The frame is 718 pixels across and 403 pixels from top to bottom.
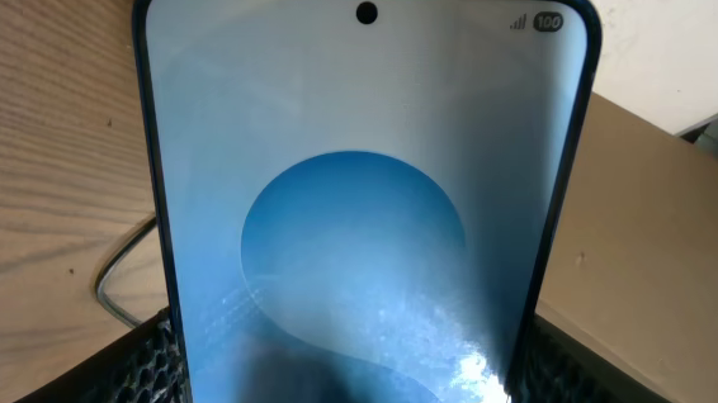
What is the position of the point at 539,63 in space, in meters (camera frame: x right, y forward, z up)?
(0.030, 0.068, 0.023)

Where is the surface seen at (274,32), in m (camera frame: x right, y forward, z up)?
(-0.014, 0.066, 0.028)

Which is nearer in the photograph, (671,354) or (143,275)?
(143,275)

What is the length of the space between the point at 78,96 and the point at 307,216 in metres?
0.157

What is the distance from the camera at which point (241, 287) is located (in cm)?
8.2

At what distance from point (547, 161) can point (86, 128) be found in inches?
7.87

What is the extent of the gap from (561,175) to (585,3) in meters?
0.029

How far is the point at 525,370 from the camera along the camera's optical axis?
0.086 m

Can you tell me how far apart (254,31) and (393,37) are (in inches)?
0.90

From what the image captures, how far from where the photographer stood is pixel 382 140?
0.239 feet

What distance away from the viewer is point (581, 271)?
82.1cm

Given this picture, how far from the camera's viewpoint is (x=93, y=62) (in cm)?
17.1

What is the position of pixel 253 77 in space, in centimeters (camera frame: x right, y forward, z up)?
(-1.8, 6.9, 2.1)

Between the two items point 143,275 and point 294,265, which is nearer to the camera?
point 294,265

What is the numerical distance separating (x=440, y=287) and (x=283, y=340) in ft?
0.113

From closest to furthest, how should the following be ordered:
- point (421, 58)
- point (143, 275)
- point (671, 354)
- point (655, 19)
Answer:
point (421, 58), point (143, 275), point (655, 19), point (671, 354)

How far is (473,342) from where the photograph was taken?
86 mm

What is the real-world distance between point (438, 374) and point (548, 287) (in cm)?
84.1

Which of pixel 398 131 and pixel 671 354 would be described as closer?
pixel 398 131

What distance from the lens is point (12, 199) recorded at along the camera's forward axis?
0.181 m

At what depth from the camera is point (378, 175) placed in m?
0.075

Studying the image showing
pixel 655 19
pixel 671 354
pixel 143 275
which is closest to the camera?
pixel 143 275

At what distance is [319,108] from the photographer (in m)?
0.071
